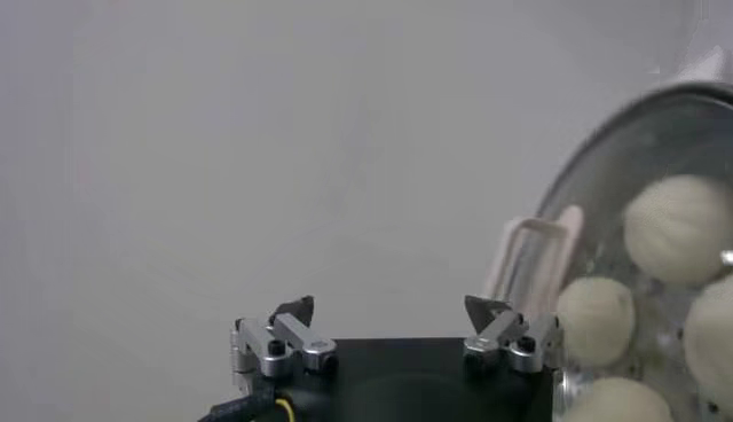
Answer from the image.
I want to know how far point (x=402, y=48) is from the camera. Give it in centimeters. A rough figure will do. 62 centimeters
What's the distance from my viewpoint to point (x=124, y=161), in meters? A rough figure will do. 0.61 meters
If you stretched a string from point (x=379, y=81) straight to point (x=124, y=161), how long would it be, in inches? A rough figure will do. 17 inches
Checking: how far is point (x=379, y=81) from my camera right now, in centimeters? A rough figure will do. 62 centimeters
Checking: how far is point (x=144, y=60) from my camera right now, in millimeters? 625 millimeters
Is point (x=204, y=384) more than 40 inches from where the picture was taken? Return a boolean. False
